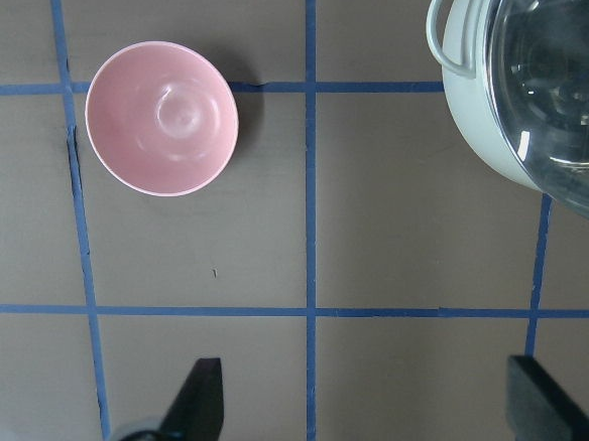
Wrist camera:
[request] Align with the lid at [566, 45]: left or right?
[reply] Right
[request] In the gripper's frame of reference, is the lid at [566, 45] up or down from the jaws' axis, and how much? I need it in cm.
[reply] Up by 16.5 cm
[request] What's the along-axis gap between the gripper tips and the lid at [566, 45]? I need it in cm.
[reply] 25.8 cm
